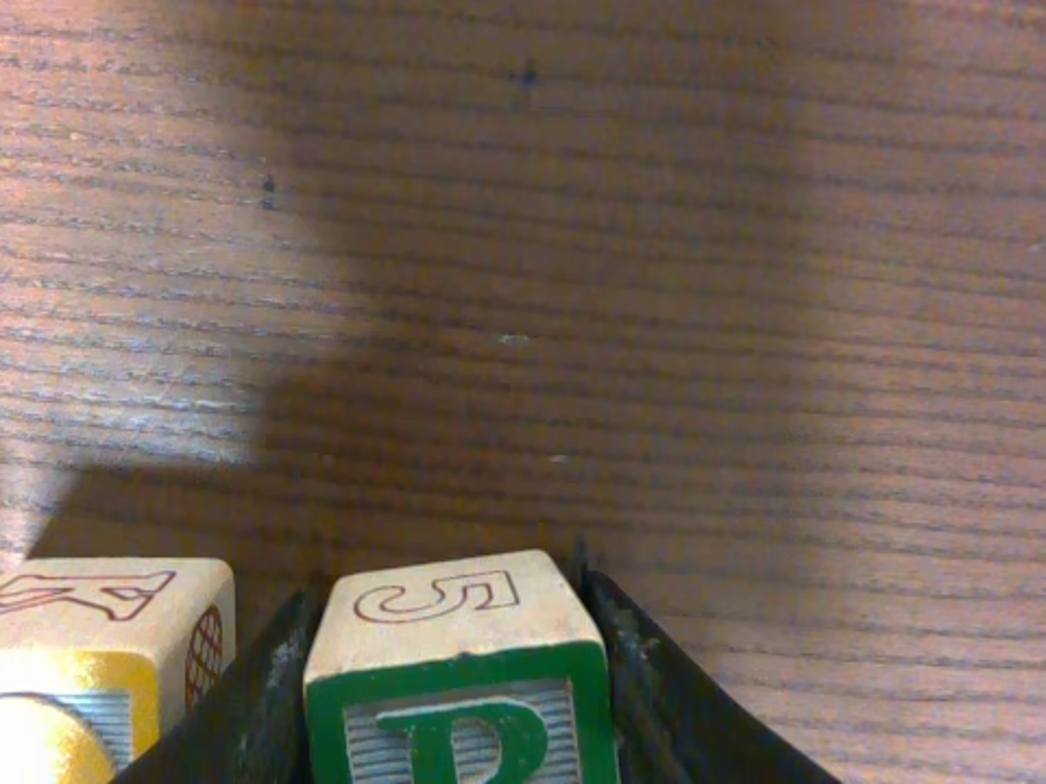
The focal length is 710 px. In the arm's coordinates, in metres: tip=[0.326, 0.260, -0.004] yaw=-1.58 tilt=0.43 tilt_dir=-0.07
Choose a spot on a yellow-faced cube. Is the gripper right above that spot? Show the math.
Yellow-faced cube: at (35, 684)
Where the gripper would land: (431, 648)
Error right in the picture ≈ -0.039 m
Error up in the picture ≈ 0.006 m (as if seen from straight overhead; perspective puts the point's pixel below the landing spot)
Picture right, in the arm's axes = (cos(yaw), sin(yaw)) = (cos(-1.58), sin(-1.58)) = (-0.009, -1.000)
Picture up, in the arm's axes = (-sin(yaw), cos(yaw)) = (1.000, -0.009)
Move = error right × picture right + error up × picture up = -0.039 × (-0.009, -1.000) + 0.006 × (1.000, -0.009) = (0.006, 0.039) m
New position = tip + move = (0.326, 0.260) + (0.006, 0.039) = (0.332, 0.299) m
Distance to move = √(0.006² + 0.039²) = 0.039 m
Lined up (within 0.02 m)? 0.039 ≥ 0.02, so no
